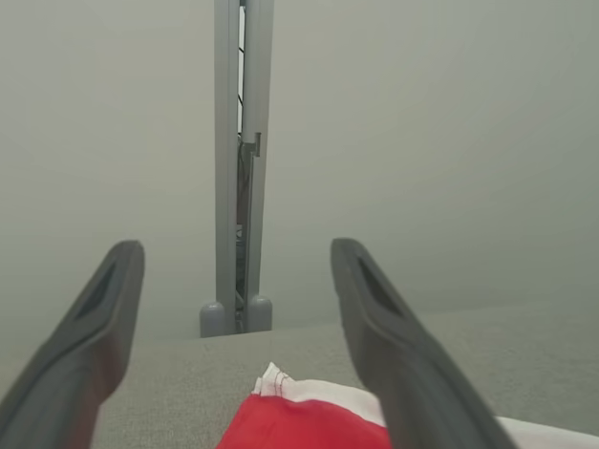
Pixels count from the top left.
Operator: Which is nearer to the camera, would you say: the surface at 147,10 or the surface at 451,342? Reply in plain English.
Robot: The closer one is the surface at 451,342.
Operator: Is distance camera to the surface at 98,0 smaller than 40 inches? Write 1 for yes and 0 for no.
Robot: 1
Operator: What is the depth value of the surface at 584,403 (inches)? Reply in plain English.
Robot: About 14.5 inches.
